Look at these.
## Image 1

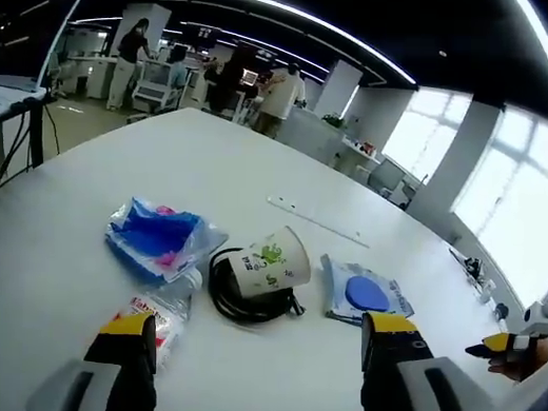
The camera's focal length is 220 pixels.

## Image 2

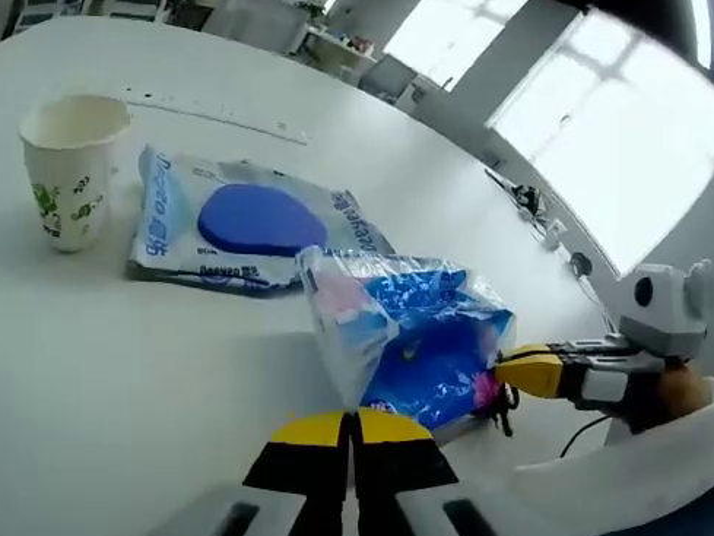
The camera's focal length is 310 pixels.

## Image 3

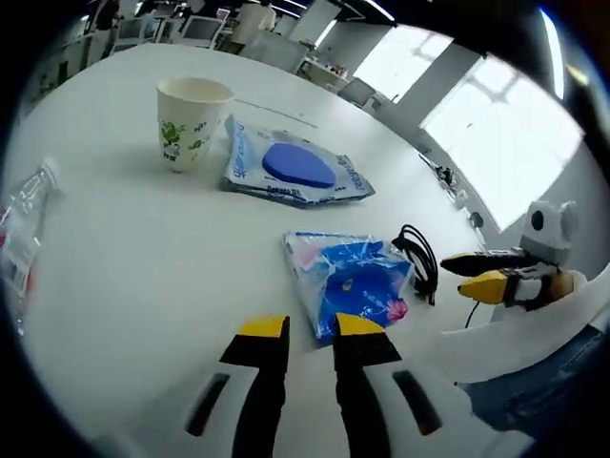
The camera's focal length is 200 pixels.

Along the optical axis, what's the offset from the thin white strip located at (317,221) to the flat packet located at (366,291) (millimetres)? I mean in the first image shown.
-164 millimetres.
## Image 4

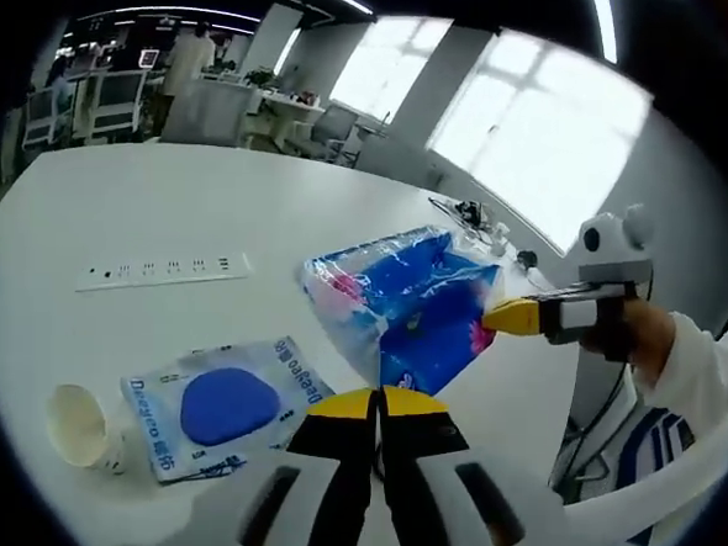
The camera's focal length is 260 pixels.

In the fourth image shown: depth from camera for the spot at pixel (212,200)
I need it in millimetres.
462 millimetres.
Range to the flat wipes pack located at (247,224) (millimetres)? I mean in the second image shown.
220 millimetres.
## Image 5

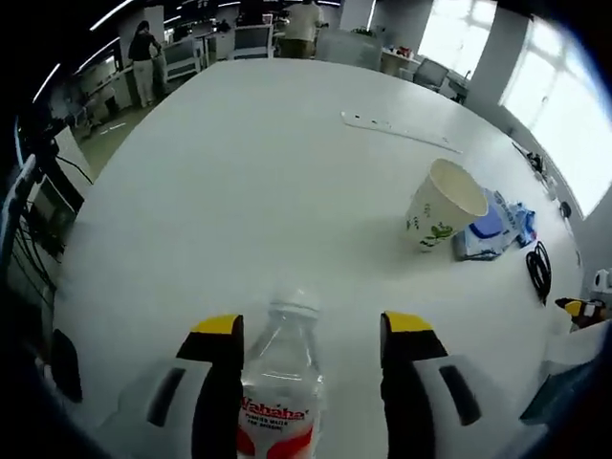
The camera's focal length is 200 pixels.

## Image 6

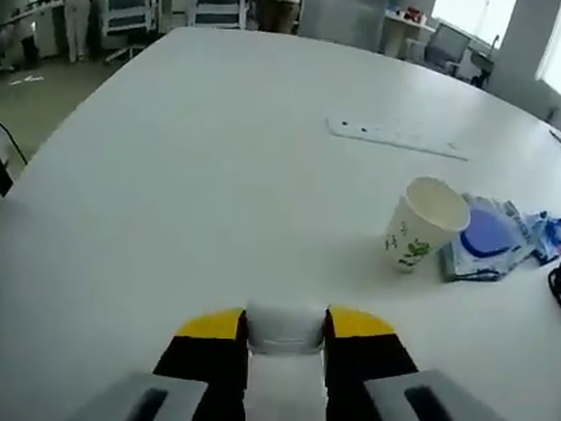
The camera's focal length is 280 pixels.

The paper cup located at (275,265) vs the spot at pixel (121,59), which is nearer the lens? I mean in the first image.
The paper cup located at (275,265).
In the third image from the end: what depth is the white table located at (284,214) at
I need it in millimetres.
542 millimetres.
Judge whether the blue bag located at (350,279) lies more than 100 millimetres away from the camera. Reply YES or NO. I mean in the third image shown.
YES.
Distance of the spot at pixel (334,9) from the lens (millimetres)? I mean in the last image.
1245 millimetres.
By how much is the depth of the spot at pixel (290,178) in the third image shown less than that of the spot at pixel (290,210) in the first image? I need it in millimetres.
264 millimetres.
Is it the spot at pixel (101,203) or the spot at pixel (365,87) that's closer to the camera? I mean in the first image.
The spot at pixel (101,203).
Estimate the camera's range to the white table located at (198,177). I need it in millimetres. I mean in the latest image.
317 millimetres.
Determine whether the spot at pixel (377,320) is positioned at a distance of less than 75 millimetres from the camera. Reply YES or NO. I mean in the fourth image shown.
NO.
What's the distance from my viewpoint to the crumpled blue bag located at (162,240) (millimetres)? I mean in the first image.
216 millimetres.
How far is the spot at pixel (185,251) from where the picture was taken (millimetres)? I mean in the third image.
131 millimetres.
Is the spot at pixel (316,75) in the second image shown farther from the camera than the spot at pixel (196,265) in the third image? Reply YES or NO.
YES.
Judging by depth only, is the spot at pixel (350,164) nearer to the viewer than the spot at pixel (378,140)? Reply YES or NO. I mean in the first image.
YES.
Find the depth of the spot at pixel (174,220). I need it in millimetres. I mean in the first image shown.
210 millimetres.
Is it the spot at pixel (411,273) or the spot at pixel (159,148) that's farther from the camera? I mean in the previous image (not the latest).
The spot at pixel (159,148).
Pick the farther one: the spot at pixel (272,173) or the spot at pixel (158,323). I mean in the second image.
The spot at pixel (272,173).
